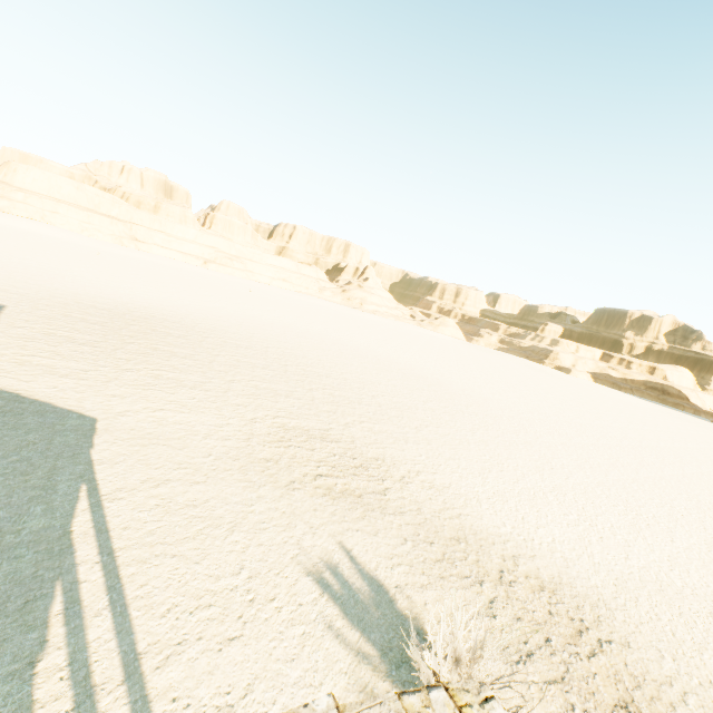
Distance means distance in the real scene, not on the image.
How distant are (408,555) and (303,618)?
9.38 feet

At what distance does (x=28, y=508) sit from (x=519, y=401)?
31.6 meters

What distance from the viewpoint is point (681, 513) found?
49.7ft

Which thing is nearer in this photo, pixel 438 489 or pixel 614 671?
pixel 614 671

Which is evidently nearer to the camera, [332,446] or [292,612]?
[292,612]

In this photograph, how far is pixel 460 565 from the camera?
7797 millimetres

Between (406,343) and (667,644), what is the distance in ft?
144

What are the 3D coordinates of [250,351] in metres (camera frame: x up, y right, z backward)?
(0.29, -6.17, -20.69)

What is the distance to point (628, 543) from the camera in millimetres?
11102

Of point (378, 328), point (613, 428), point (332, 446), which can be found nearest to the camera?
point (332, 446)

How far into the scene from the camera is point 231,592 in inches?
221

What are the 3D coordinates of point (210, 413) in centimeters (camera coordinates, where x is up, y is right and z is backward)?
(-184, -469, -1142)

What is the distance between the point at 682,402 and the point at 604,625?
308 ft

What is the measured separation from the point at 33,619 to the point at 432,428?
14.3 m

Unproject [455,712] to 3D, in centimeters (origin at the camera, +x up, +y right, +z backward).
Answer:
(-150, 42, -150)

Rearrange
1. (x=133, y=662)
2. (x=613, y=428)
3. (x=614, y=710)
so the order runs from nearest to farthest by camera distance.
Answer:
(x=133, y=662), (x=614, y=710), (x=613, y=428)

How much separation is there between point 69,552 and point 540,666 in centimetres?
778

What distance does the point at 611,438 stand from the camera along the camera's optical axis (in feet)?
87.2

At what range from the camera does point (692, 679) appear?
6.58 metres

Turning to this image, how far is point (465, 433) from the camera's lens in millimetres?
17203

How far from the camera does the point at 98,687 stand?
4004mm

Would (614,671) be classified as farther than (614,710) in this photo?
Yes

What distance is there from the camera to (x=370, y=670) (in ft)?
16.6
